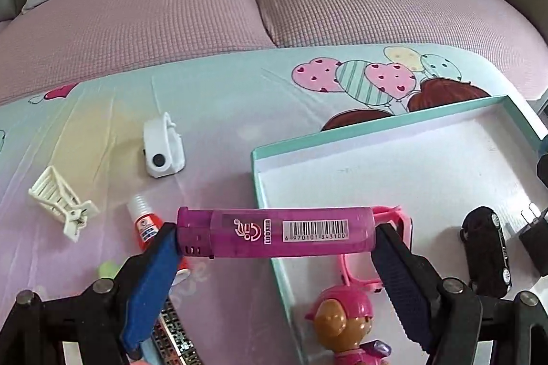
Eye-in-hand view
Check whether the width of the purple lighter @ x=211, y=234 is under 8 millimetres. no
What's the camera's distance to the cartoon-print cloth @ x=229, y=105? 284 millimetres
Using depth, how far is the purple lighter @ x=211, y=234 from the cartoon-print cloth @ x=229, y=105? 193 millimetres
